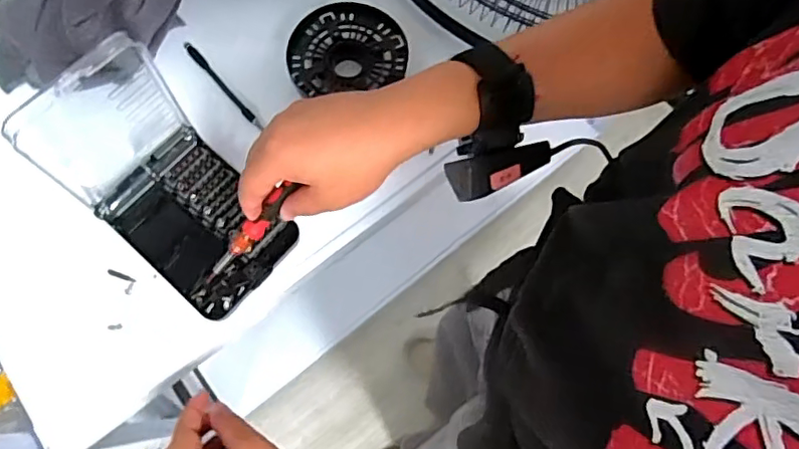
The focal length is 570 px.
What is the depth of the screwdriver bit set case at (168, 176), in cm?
50.4
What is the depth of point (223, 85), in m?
0.557
